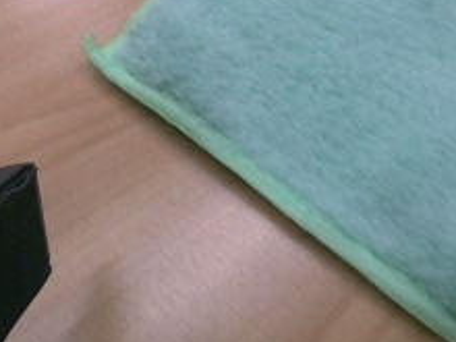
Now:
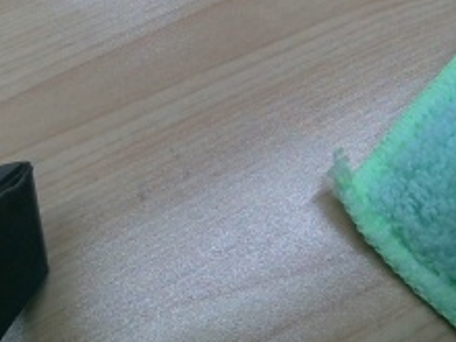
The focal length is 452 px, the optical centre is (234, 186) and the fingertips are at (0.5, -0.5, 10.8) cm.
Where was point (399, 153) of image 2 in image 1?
[140, 26]
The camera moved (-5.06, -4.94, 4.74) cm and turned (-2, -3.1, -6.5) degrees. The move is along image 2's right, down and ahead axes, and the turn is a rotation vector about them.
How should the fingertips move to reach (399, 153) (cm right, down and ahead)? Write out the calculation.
In image 1: (140, 26)
Lens distortion: small
Corrected for the turn = (140, 26) rotated by (2, 3.1, 6.5) degrees = (184, 1)
Parallax in x = 184 - 399 = -215 px
Pixels from centre = 184 - 234 = -50 px
Depth = (focal length · move right - pixels from centre · move ahead) / parallax = (452 · (-5.06) - (-50) · 4.74) / (-215) = (-2287.12 - (-237)) / (-215) = -2050.12 / (-215) = 9.5 cm
Right of the camera = (x - centre x) · depth / focal length = (399 - 234) · 9.5 / 452 = 3.5 cm
Down from the camera = (y - centre y) · depth / focal length = (153 - 186) · 9.5 / 452 = -0.7 cm
From the fingertips = (right, down, depth) - fingertips = (3.5, -0.7, 9.5) - (0.5, -0.5, 10.8) = (3.0, -0.2, -1.3) cm
Between the fingers? maybe
